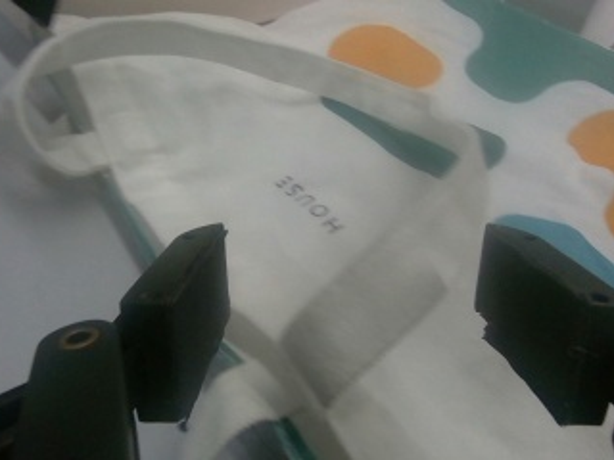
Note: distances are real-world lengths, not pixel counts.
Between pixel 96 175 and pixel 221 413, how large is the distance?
7.09 inches

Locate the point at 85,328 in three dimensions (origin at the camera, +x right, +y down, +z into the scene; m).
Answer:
(-0.037, 0.016, 0.069)

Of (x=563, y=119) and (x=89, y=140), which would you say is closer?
(x=89, y=140)

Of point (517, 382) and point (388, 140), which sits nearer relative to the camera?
point (517, 382)

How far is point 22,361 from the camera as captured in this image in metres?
0.173

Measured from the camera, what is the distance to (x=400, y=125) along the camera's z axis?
0.241 meters

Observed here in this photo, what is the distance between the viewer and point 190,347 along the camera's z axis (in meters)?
0.077

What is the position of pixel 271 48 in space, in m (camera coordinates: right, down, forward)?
(-0.021, -0.106, 0.245)

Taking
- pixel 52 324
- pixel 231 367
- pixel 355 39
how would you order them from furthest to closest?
pixel 355 39 → pixel 52 324 → pixel 231 367

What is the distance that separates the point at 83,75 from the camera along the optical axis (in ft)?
0.759

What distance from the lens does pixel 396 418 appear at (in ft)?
0.470

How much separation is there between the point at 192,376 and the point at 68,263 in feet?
0.529

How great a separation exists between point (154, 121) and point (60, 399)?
21.5 cm

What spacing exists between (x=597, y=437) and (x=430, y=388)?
5.9cm

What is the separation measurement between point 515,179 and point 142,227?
20.5 cm

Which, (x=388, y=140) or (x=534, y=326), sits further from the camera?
(x=388, y=140)

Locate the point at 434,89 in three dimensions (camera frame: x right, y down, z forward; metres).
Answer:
(0.093, -0.103, 0.301)

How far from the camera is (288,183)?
233 mm

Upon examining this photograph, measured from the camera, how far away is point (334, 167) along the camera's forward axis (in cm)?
23.5

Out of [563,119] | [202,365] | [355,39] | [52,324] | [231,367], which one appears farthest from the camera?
[355,39]

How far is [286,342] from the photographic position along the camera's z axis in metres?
0.115

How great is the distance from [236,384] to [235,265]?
6.8 cm

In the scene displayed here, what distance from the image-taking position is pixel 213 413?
0.129 metres
